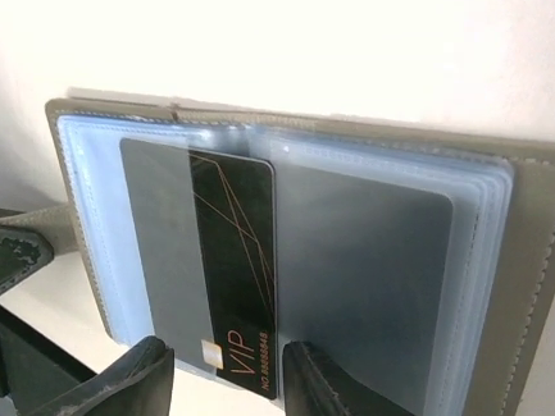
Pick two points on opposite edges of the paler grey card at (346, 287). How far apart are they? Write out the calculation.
Physical size ≈ 4.3 cm
Endpoints: (278, 277), (439, 302)
Apparent size = √((439 − 278)² + (302 − 277)²) = 163 px
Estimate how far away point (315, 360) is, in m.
0.12
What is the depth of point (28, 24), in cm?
16.6
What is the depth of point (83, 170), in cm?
16.7
